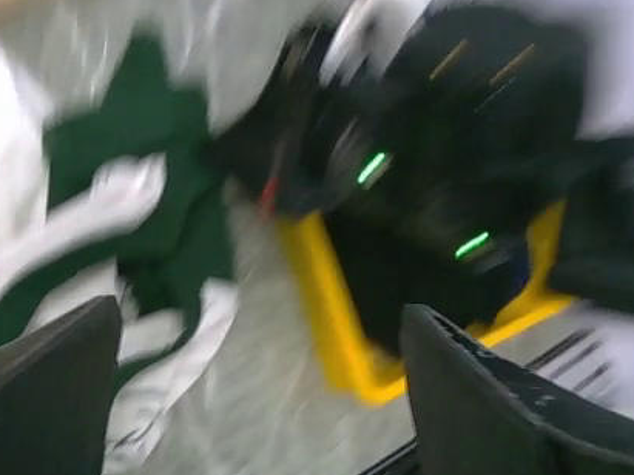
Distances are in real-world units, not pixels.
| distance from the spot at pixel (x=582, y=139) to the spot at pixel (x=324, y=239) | 27 centimetres. |
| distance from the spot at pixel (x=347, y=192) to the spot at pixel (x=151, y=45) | 26 centimetres. |
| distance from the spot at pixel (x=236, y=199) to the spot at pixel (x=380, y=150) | 25 centimetres. |
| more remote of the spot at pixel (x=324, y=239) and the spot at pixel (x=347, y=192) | The spot at pixel (x=324, y=239). |
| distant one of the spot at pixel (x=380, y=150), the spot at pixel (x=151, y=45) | The spot at pixel (x=151, y=45). |
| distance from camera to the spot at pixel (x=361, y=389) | 46 centimetres. |
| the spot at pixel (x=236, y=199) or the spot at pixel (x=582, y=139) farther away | The spot at pixel (x=236, y=199). |
